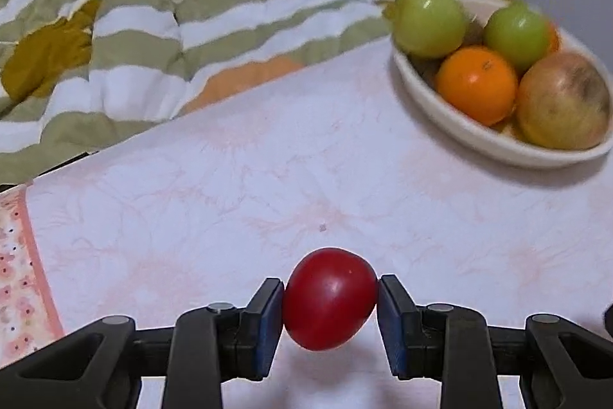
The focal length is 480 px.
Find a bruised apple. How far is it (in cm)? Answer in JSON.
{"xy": [563, 102], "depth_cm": 28.3}
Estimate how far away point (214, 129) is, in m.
0.307
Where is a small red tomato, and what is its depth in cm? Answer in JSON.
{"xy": [331, 290], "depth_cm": 14.3}
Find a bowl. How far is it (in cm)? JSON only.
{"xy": [499, 146], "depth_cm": 29.0}
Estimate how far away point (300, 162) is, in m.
0.298
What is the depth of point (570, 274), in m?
0.273
